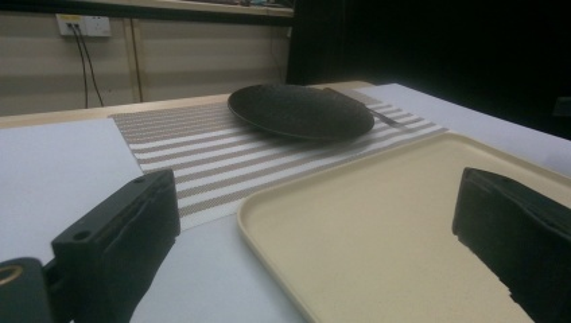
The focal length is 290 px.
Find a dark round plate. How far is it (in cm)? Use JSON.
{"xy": [296, 111], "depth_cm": 44.2}
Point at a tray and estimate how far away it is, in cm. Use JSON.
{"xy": [345, 229], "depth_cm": 23.6}
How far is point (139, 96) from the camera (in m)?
1.375
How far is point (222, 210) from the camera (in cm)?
24.0
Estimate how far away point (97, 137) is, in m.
0.317
